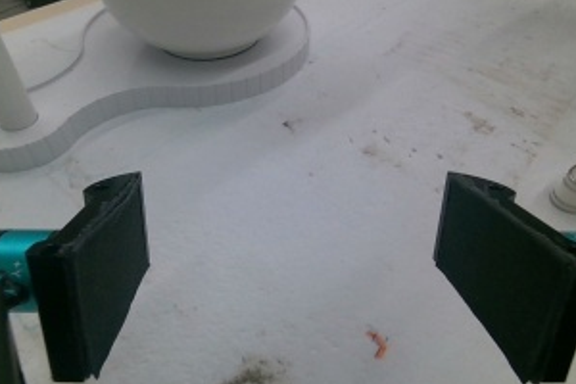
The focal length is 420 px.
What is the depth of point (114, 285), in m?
0.084
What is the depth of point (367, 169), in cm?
22.7
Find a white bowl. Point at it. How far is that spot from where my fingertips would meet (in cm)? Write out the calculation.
Where the fingertips would meet: pixel (291, 221), depth ~ 11.4 cm
White bowl: pixel (202, 18), depth ~ 23.6 cm
Forward = object depth - fingertip depth = 23.6 - 11.4 = 12.2 cm
Right of the fingertips ~ -4.0 cm
Down from the fingertips ~ -10.7 cm
Total distance = sqrt(forward**2 + right**2 + down**2) = sqrt(12.2**2 + (-4.0)**2 + (-10.7)**2) = 16.7 cm
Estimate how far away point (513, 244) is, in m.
0.080
